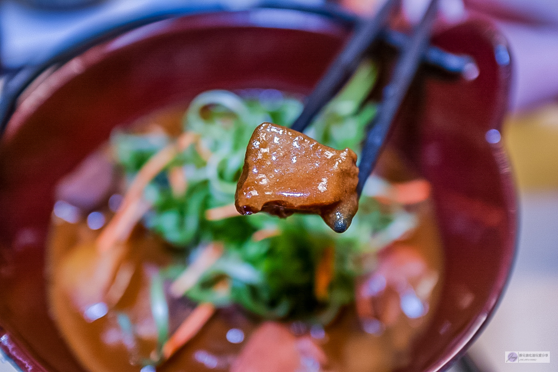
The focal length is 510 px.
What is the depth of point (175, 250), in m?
0.152
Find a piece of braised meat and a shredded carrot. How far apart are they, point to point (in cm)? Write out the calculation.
Piece of braised meat: at (297, 177), depth ≈ 10.4 cm
Shredded carrot: at (136, 193), depth ≈ 15.7 cm
Gap across the image ≈ 4.8 cm
Depth gap = 15.7 − 10.4 = 5.3 cm
Straight-line distance = √(gap across the image² + depth gap²) = √(4.8² + 5.3²) = 7.2 cm
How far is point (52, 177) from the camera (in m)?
0.157
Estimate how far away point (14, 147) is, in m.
0.144
